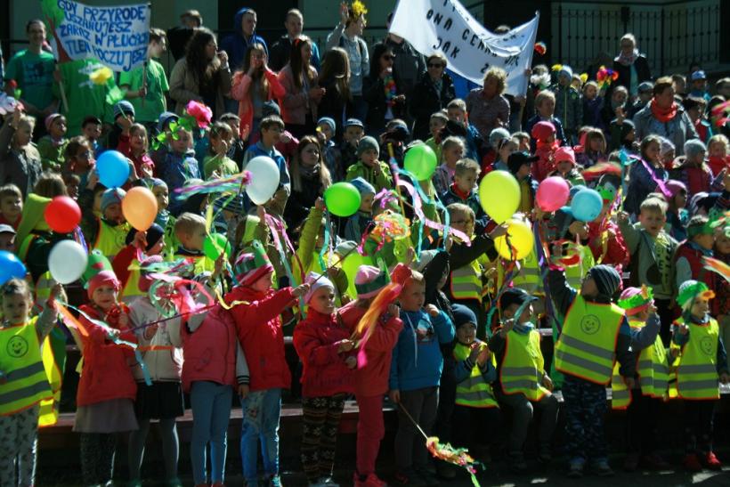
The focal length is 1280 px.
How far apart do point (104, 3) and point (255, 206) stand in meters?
9.01

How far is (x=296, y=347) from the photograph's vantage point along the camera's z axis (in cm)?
845

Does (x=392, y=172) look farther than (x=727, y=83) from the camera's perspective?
No

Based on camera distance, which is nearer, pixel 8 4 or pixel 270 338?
pixel 270 338

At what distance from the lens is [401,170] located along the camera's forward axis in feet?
31.4

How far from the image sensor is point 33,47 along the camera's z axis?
1278cm

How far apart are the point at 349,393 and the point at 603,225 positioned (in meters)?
3.23

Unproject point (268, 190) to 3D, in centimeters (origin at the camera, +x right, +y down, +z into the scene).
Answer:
(-64, -35, 849)

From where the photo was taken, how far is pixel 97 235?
31.8ft

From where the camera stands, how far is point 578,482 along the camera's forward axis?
898 centimetres

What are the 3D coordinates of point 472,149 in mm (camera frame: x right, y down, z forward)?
(1071, -943, 12805)

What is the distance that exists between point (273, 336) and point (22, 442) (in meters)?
1.70

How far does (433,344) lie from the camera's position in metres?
8.77

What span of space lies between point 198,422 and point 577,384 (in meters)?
2.77

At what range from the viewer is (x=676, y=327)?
9.69 metres

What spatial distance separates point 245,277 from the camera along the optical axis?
27.6 feet

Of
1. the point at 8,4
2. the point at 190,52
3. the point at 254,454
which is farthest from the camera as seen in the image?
the point at 8,4

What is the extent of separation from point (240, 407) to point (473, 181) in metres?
2.67

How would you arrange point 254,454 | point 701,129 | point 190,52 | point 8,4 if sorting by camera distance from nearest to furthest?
point 254,454 < point 190,52 < point 701,129 < point 8,4

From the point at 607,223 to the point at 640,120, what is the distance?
3.90 meters

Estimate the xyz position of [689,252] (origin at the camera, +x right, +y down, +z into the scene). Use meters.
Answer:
(2.68, 0.07, 10.59)

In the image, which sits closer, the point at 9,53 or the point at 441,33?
the point at 441,33

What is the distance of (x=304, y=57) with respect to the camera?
513 inches
